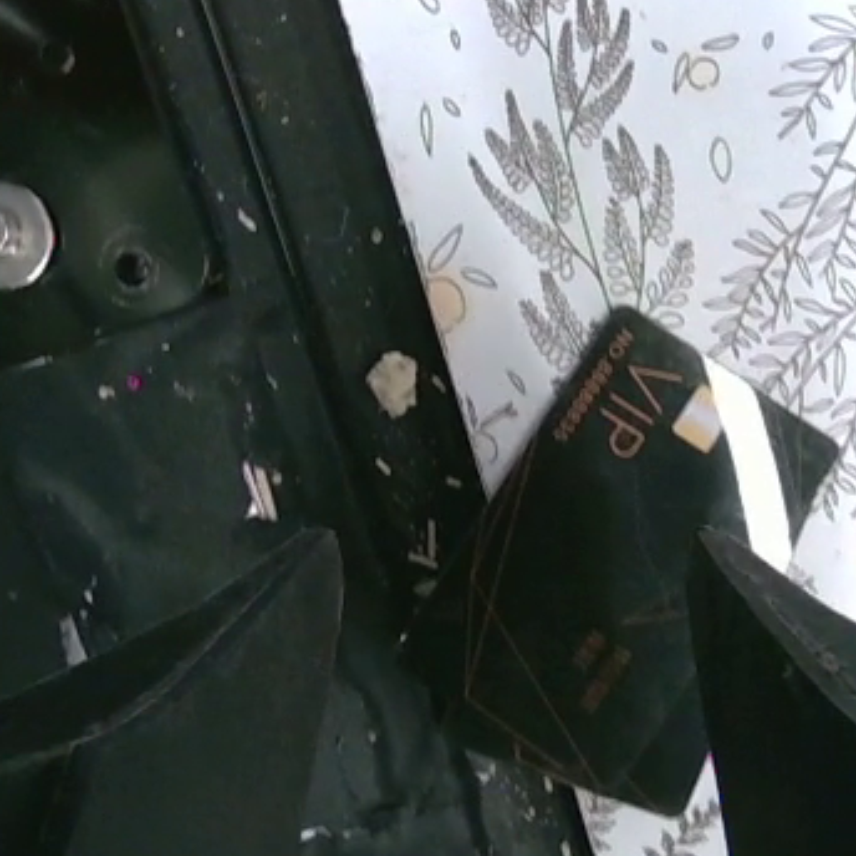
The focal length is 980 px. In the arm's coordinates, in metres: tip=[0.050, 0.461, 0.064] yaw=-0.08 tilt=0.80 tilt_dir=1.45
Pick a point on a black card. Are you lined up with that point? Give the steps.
Black card: pixel (551, 640)
Where the gripper would land if it went straight down: (505, 510)
Offset right in the picture ≈ 0.009 m
Offset up in the picture ≈ -0.027 m
Picture right, in the arm's axes = (cos(yaw), sin(yaw)) = (cos(-0.08), sin(-0.08)) = (0.997, -0.080)
Picture up, in the arm's axes = (-sin(yaw), cos(yaw)) = (0.080, 0.997)
Move = offset right × picture right + offset up × picture up = 0.009 × (0.997, -0.080) + (-0.027) × (0.080, 0.997) = (0.007, -0.028) m
New position = tip + move = (0.050, 0.461) + (0.007, -0.028) = (0.057, 0.433) m
Distance to move = √(0.007² + (-0.028)²) = 0.029 m
Lined up (within 0.02 m)? 0.029 ≥ 0.02, so no
